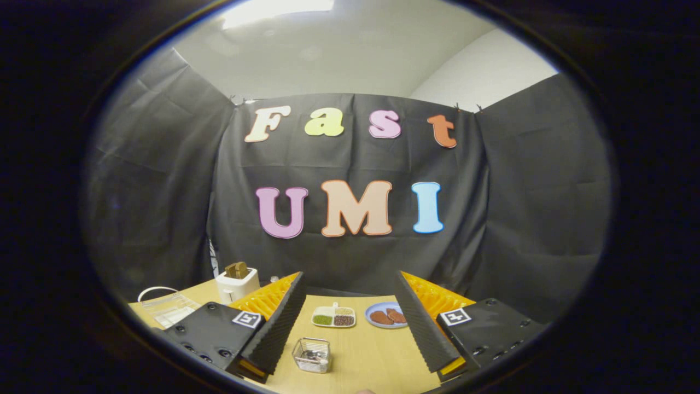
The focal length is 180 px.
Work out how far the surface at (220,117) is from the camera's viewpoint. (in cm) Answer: around 84.2 centimetres
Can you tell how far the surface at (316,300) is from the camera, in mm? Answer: around 672 millimetres
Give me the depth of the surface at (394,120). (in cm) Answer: around 96.1 centimetres
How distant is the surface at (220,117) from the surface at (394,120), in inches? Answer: around 47.2 inches
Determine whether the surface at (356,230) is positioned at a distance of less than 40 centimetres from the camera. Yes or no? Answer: no
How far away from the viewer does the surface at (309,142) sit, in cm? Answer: around 95.6 centimetres
